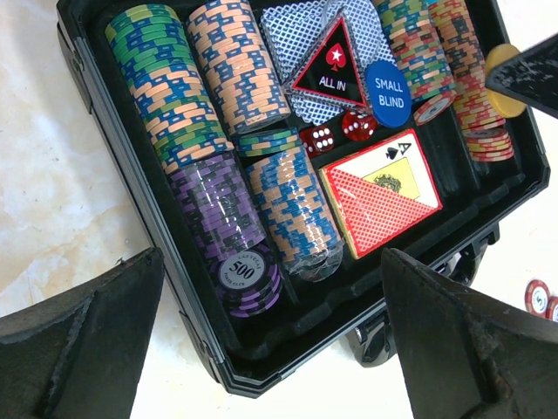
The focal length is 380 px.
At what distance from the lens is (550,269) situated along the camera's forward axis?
402 mm

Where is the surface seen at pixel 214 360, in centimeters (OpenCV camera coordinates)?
(-3.1, 7.2, 18.0)

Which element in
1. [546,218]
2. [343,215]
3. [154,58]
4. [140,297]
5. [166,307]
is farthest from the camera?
[546,218]

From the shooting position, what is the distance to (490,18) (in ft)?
1.015

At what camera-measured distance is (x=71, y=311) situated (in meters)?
0.084

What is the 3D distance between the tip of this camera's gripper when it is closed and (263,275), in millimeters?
58

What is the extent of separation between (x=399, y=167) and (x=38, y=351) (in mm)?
249

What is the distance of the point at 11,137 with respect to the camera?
0.622 ft

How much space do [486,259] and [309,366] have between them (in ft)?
0.678

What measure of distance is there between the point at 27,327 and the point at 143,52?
0.483 feet

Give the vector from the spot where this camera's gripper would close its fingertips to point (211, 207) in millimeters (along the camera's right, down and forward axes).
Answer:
(-31, -20, 41)

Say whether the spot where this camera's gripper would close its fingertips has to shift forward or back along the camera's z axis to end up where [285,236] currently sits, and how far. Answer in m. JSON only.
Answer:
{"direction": "forward", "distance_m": 0.067}

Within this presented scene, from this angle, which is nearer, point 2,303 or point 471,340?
point 471,340

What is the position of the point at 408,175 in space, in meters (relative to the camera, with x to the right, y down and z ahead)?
(0.094, -0.024, 0.276)

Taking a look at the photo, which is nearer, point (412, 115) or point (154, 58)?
point (154, 58)

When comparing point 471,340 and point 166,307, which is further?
point 166,307

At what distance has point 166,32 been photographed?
0.184m

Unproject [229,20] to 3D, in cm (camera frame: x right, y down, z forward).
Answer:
(-2.6, -10.1, 20.0)

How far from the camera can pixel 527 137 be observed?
32.0cm

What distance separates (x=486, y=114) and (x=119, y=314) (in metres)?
0.305

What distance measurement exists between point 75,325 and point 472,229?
269 millimetres

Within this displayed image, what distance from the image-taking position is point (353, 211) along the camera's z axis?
25.0 centimetres

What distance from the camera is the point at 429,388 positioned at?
10.5 centimetres

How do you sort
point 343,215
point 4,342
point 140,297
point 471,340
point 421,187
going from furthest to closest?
point 421,187 > point 343,215 > point 140,297 > point 471,340 > point 4,342

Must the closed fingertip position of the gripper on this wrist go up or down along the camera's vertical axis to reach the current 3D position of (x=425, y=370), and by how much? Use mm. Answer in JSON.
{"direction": "down", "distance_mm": 27}

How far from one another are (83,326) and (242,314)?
12.3 centimetres

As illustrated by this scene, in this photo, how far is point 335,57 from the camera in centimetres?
24.0
